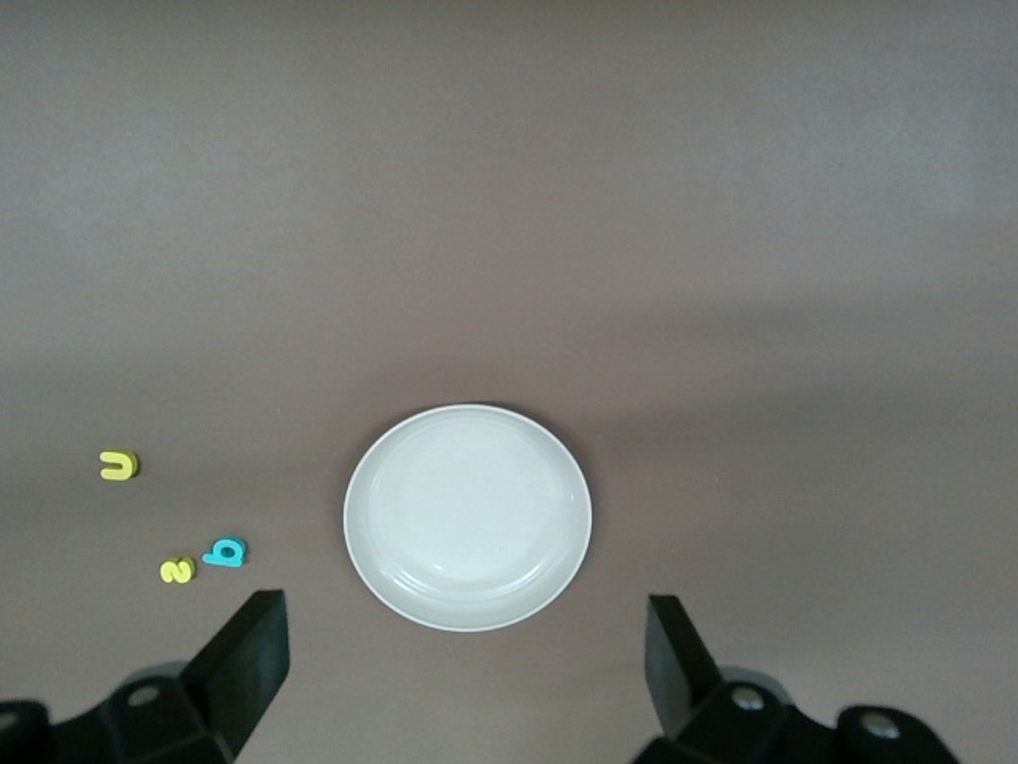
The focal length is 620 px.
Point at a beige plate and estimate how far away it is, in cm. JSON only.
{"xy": [468, 516], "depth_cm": 51.4}
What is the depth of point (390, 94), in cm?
43.7
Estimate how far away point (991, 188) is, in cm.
47.2
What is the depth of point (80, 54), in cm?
42.3
